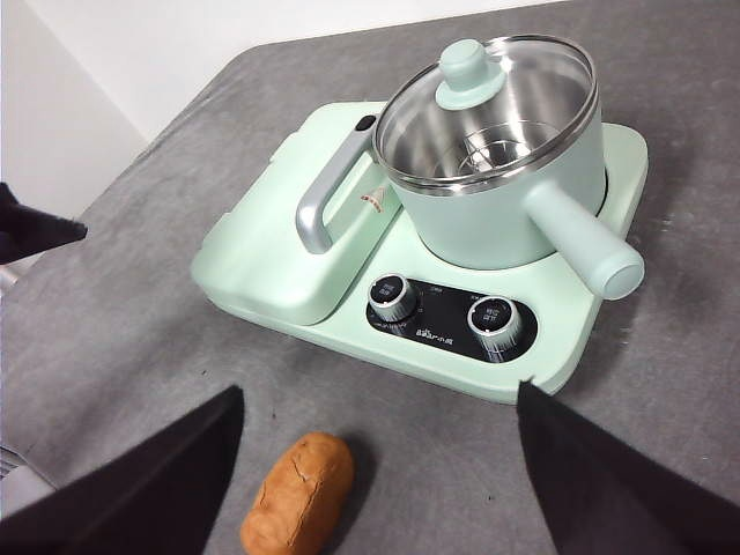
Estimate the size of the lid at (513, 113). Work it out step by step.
True span ~ 15.4 cm
Edges: (378, 123), (596, 107)
Span in pixels = sqrt((596 - 378)**2 + (123 - 107)**2) = 219 px
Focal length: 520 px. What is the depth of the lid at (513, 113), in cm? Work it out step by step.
Depth = focal length * true span / span in pixels = 520 * 15.4 / 219 = 36.6 cm
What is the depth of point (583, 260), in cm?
28.8
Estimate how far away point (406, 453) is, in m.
0.384
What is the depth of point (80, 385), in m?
0.582
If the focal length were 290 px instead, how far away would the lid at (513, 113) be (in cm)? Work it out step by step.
Depth = focal length * true span / span in pixels = 290 * 15.4 / 219 = 20.4 cm
